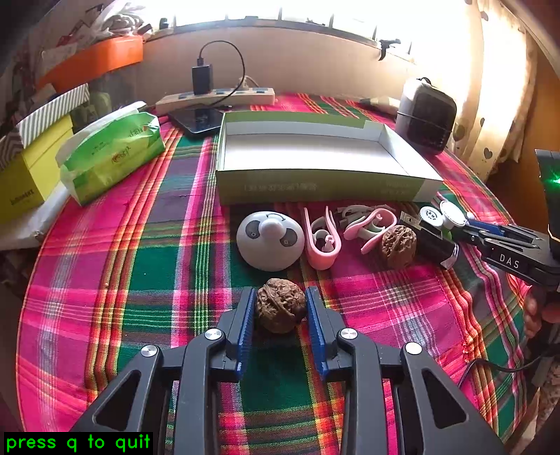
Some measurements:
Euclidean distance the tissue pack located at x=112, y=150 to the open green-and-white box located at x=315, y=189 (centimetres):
23
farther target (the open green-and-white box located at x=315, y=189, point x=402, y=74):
point x=402, y=74
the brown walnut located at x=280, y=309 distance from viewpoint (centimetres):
10
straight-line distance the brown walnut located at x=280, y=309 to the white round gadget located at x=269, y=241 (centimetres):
5
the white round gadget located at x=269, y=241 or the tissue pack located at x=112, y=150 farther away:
tissue pack
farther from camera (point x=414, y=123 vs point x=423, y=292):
point x=414, y=123
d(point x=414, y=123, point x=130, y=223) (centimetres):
42
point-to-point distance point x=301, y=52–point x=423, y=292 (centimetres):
61
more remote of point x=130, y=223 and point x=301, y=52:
point x=301, y=52
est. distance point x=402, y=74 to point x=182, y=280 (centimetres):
78
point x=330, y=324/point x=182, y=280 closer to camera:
point x=330, y=324
